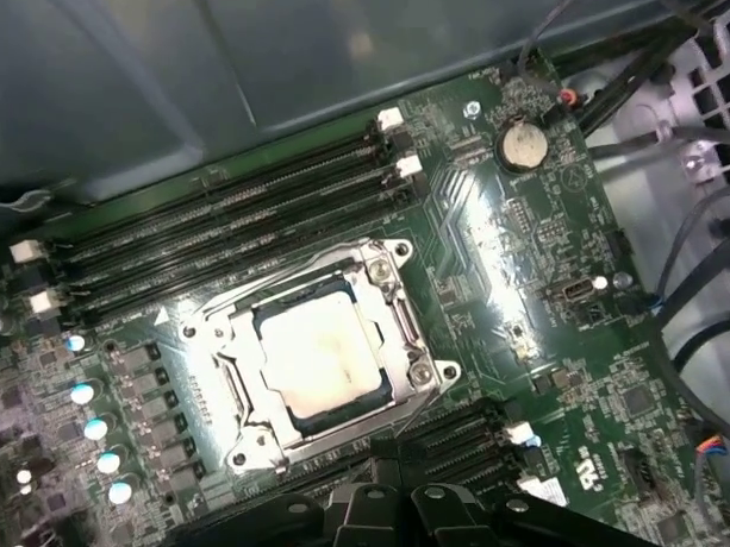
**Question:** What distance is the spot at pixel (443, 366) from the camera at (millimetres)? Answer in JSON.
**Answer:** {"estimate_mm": 201}

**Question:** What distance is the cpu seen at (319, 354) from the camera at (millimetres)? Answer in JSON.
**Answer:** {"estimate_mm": 191}

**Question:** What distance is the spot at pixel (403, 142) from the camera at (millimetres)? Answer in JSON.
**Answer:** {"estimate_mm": 190}

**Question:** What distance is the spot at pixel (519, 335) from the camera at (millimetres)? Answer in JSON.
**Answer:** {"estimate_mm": 206}

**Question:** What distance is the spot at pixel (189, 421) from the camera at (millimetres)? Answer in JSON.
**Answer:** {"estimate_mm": 194}

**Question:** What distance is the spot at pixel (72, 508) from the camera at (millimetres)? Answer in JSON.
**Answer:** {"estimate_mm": 189}

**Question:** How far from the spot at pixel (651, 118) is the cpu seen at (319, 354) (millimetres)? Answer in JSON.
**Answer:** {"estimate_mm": 203}

